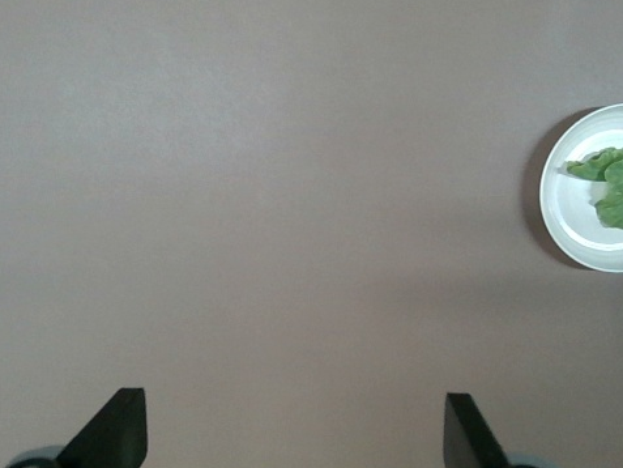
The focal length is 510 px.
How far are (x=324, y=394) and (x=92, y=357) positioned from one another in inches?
11.97

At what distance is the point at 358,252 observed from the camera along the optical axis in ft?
2.051

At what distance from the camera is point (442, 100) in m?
0.592

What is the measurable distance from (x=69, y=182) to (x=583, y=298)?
0.653 meters

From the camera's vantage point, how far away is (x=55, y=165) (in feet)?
2.051

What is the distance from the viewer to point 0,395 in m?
0.676

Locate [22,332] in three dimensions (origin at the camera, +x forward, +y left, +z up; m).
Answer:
(0.661, 0.371, -0.127)

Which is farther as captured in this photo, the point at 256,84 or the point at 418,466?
the point at 418,466

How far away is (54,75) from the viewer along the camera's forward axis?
1.995ft

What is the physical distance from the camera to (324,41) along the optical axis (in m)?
0.587

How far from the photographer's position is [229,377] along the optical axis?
2.160ft

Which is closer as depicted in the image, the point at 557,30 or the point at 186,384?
the point at 557,30

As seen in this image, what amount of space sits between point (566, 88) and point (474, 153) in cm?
13.1

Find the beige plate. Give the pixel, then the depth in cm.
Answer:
(571, 215), 60.0 cm

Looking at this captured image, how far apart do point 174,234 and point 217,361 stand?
171 mm

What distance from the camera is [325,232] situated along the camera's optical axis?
0.623m

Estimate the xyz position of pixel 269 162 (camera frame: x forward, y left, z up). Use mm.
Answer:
(613, 50, 86)

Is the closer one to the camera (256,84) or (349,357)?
(256,84)
